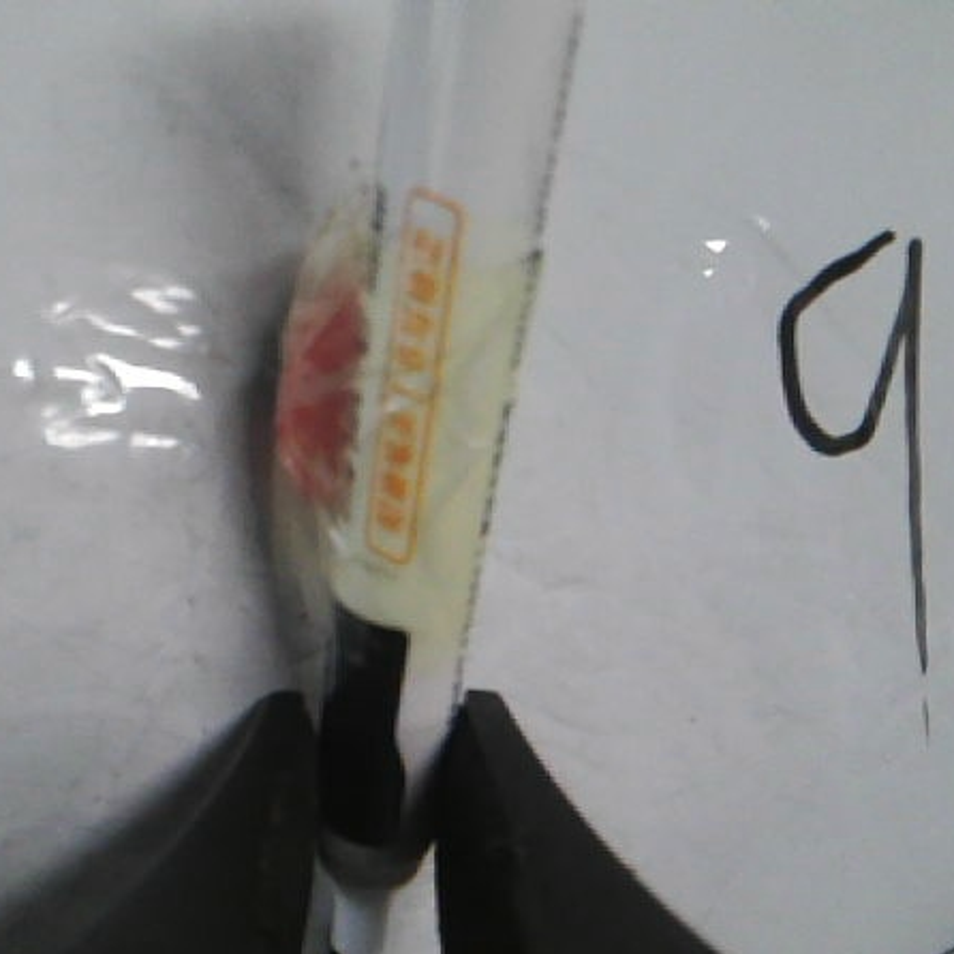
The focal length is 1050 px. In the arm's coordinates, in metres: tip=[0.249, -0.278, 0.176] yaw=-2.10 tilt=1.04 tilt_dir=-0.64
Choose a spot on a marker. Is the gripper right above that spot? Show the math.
Marker: pixel (413, 493)
Going straight down, the gripper lands at: (380, 770)
Offset right in the image ≈ -0.007 m, after correcting for the viewing angle (in raw pixels, the point is right of the landing spot)
Offset up in the image ≈ 0.005 m
Image right, in the arm's axes = (cos(yaw), sin(yaw)) = (cos(-2.10), sin(-2.10)) = (-0.505, -0.863)
Image up, in the arm's axes = (-sin(yaw), cos(yaw)) = (0.863, -0.505)
Move = offset right * image right + offset up * image up = -0.007 * (-0.505, -0.863) + 0.005 * (0.863, -0.505) = (0.008, 0.004) m
Target = tip + move = (0.249, -0.278) + (0.008, 0.004) = (0.257, -0.274) m
Length of the move = sqrt(0.008^2 + 0.004^2) = 0.009 m
Lined up (within 0.02 m)? 0.009 < 0.02, so yes
